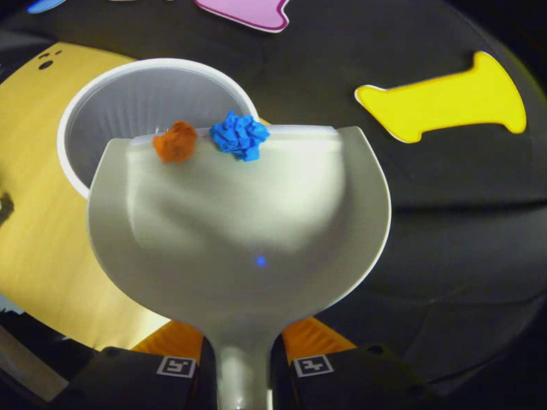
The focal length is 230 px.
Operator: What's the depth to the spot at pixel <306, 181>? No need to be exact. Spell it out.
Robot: One hundred sixty-two millimetres
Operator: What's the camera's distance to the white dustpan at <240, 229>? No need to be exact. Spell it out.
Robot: One hundred forty-nine millimetres
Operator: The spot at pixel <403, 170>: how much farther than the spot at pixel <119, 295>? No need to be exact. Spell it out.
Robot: Eighty-eight millimetres
